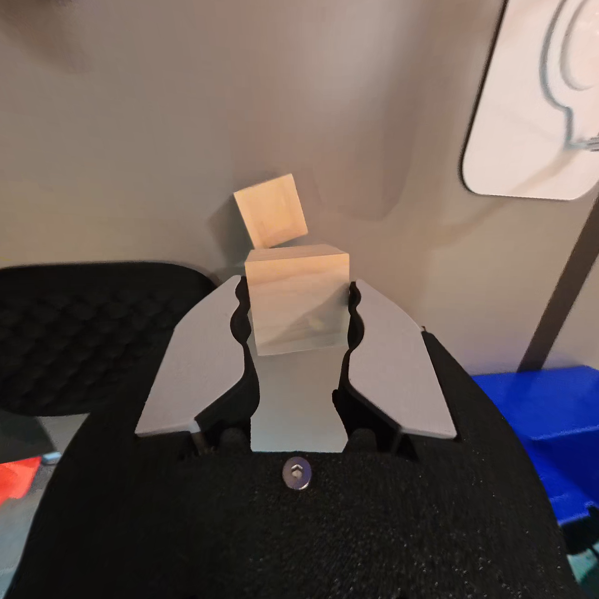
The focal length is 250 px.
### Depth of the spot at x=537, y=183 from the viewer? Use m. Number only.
0.241

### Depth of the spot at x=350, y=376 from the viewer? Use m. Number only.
0.074

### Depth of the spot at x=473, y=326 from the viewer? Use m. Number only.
0.308

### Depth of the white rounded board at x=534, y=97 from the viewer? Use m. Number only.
0.206

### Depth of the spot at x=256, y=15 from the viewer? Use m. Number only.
0.152

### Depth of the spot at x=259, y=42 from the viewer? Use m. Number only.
0.157

